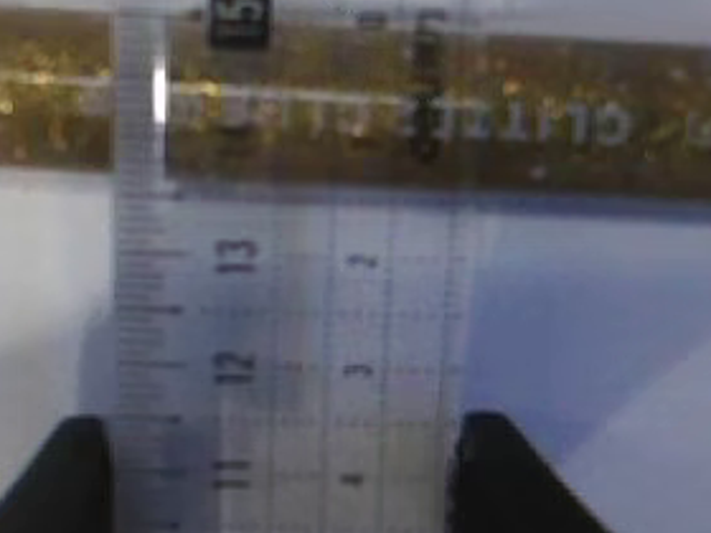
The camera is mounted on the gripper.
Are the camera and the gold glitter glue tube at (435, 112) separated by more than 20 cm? Nope
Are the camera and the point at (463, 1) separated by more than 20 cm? Nope
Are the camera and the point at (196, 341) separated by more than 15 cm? Nope
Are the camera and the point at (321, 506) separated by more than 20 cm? Nope
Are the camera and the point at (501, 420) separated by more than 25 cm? Nope
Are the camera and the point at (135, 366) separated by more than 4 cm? Yep
